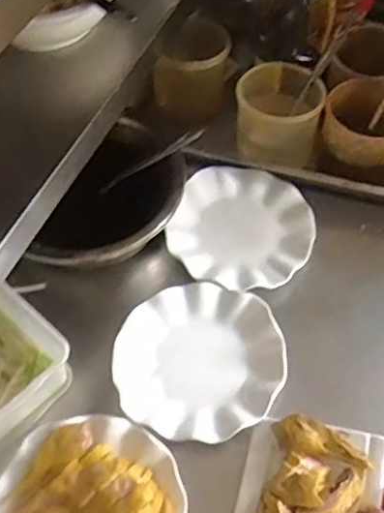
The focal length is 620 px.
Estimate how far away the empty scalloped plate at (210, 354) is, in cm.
77.5
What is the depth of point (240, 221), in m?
0.876
